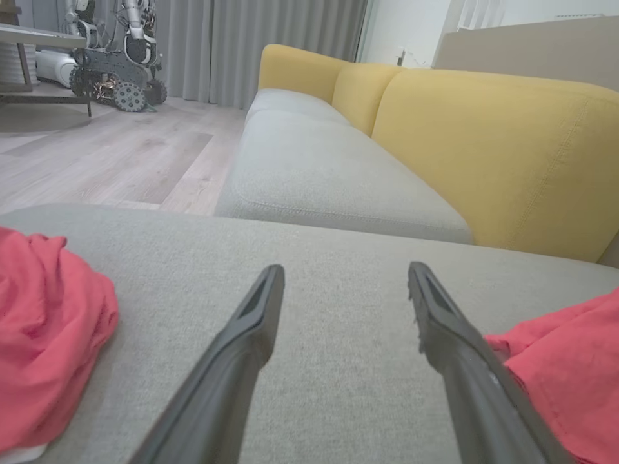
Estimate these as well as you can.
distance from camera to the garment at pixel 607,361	19.5 centimetres.
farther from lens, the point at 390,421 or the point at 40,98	The point at 40,98.
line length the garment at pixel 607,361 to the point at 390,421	16.4 centimetres.
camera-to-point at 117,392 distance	19.3 centimetres.
